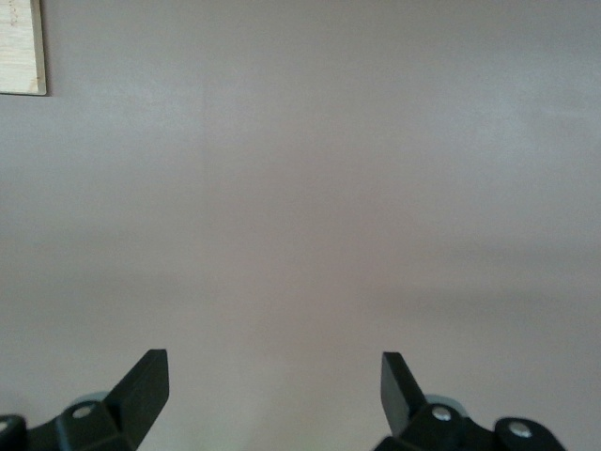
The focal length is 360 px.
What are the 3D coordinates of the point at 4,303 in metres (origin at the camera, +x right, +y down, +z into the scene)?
(-0.503, 0.130, 0.606)

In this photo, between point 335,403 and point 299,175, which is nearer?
point 299,175

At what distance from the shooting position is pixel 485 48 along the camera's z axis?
48.7 cm

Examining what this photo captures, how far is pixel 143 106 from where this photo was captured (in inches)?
20.84

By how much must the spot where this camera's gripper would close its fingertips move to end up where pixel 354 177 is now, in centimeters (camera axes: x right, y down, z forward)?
(8.6, -13.3, 36.8)

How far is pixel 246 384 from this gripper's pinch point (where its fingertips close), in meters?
0.497

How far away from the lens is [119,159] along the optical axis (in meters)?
0.547

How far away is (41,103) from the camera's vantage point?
53.7 cm

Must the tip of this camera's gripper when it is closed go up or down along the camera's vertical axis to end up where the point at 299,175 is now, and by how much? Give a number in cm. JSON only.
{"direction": "up", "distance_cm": 13.6}

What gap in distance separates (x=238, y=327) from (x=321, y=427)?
8.94 inches

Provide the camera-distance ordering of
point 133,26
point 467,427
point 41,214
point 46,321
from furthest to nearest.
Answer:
1. point 46,321
2. point 41,214
3. point 133,26
4. point 467,427

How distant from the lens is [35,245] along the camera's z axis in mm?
582

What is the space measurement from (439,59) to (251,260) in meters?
0.394

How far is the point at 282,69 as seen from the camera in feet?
1.668

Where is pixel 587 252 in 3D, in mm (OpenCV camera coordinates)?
(421, 37, 532)

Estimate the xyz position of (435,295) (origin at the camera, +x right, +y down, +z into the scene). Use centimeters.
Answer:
(20.4, 10.6, 55.9)

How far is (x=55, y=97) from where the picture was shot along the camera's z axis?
0.534 m

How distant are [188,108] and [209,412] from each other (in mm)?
501

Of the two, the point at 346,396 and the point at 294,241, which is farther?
the point at 346,396

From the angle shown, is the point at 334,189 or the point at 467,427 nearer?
the point at 467,427

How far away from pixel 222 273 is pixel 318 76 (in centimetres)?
32.8

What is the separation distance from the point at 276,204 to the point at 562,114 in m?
0.419

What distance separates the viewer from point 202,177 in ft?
1.787

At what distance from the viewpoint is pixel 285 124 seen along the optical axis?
52.3 centimetres

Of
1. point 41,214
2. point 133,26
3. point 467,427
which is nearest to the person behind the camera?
point 467,427

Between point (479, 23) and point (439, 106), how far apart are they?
0.117 metres

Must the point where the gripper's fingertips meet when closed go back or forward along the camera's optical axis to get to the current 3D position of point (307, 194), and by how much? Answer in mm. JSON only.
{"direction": "forward", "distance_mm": 376}
